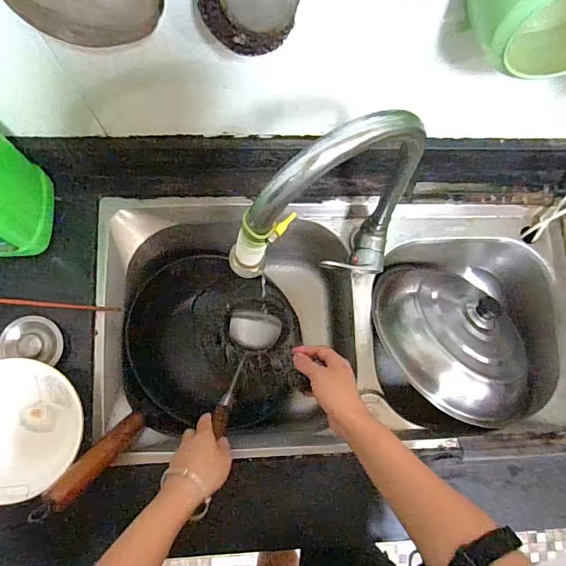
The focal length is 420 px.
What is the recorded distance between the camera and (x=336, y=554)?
496mm

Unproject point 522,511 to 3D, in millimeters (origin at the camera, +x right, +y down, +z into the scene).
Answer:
(353, 337, 547)

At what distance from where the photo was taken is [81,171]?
65.6cm

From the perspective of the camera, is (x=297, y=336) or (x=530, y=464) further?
(x=297, y=336)

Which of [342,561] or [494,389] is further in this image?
[494,389]

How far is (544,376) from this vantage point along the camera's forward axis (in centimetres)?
63.5

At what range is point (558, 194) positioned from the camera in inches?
26.07

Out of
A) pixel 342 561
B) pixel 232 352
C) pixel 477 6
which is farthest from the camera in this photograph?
pixel 232 352

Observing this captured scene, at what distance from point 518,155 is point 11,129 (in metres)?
0.728

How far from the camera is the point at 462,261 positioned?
2.572 feet

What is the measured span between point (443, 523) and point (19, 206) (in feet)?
2.044

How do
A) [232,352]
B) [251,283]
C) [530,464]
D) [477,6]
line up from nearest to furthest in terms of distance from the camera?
[477,6], [530,464], [232,352], [251,283]

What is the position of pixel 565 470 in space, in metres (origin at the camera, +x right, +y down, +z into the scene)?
(0.422, 0.282, 0.560)

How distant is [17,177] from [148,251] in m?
0.188

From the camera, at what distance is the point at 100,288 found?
2.094 ft

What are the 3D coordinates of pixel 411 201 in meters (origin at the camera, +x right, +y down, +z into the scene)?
(0.212, -0.125, 0.683)

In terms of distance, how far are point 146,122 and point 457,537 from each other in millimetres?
626

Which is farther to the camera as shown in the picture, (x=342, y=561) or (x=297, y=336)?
(x=297, y=336)

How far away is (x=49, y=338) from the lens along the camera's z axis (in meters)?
0.597

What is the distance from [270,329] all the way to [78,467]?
1.261 ft

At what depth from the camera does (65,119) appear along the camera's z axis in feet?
1.962

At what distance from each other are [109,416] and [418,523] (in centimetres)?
43.5

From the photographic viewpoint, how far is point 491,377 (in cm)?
61.7
